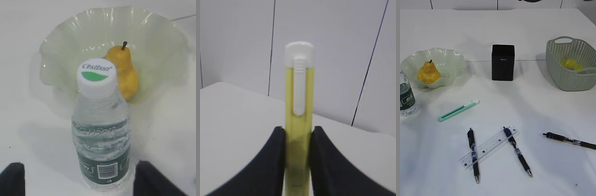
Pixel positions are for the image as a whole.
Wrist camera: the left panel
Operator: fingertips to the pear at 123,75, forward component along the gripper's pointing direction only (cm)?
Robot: 27.6 cm.
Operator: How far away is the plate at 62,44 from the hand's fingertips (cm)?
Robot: 37.7 cm.
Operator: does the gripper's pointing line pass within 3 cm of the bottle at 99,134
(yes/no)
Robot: No.
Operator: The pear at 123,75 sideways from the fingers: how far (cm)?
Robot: Right by 6.3 cm.
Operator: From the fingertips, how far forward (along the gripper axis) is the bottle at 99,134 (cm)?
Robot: 13.2 cm.
